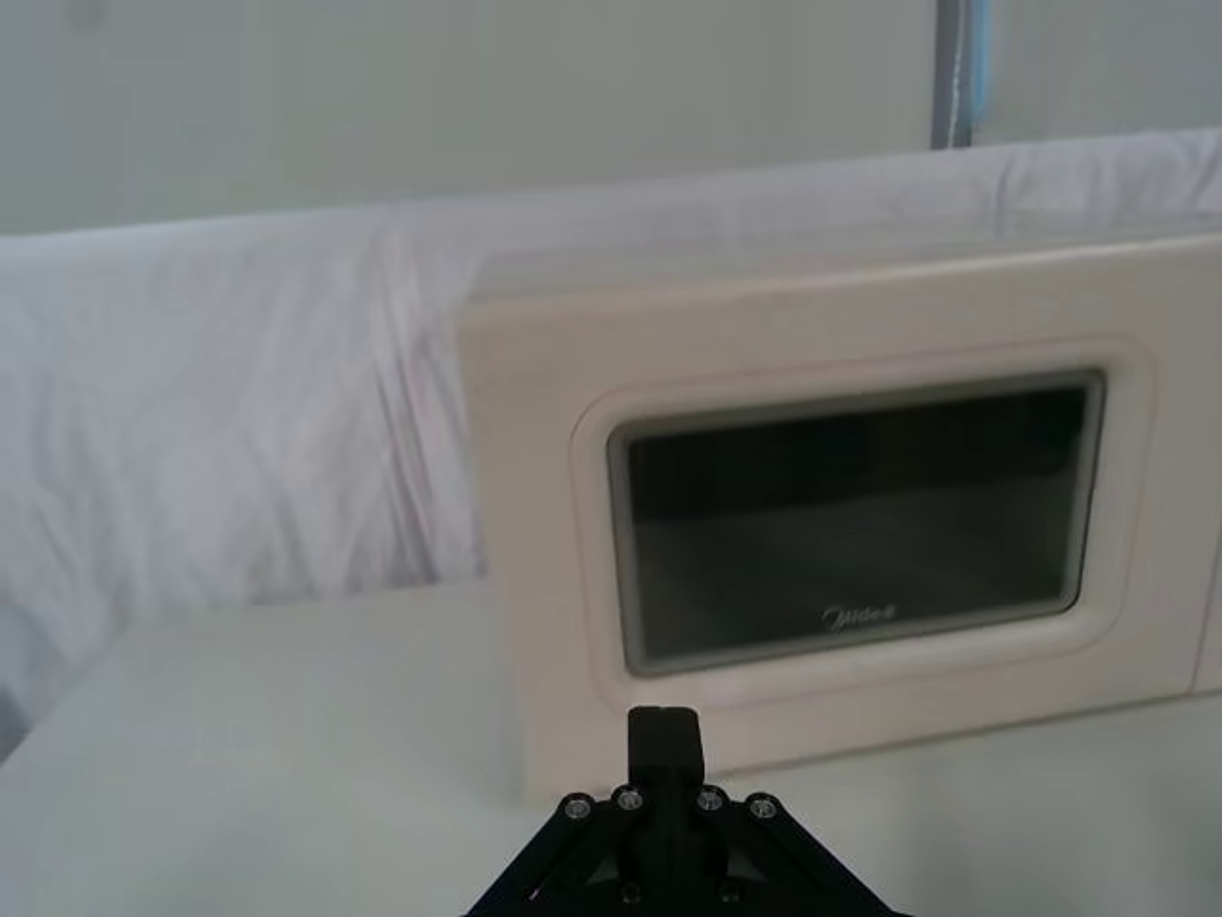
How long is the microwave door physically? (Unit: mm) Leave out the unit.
227
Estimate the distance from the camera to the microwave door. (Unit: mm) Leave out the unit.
346
